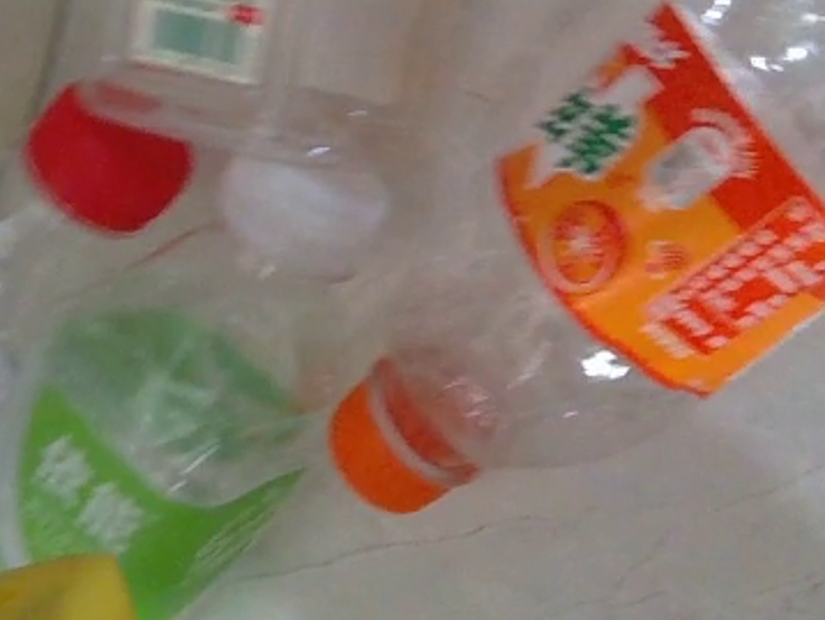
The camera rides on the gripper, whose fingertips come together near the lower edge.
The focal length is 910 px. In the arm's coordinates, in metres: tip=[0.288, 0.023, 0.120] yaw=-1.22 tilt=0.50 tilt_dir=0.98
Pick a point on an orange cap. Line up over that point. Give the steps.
Orange cap: at (369, 450)
Where the gripper would land: (682, 390)
Offset right in the image: about -0.058 m
Offset up in the image: about -0.009 m
Image right, in the arm's axes = (cos(yaw), sin(yaw)) = (cos(-1.22), sin(-1.22)) = (0.344, -0.939)
Image up, in the arm's axes = (-sin(yaw), cos(yaw)) = (0.939, 0.344)
Move = offset right * image right + offset up * image up = -0.058 * (0.344, -0.939) + (-0.009) * (0.939, 0.344) = (-0.028, 0.051) m
Target = tip + move = (0.288, 0.023) + (-0.028, 0.051) = (0.260, 0.074) m
Length of the move = sqrt((-0.028)^2 + 0.051^2) = 0.058 m
Lined up to begin with (within 0.02 m)? 0.058 >= 0.02, so no
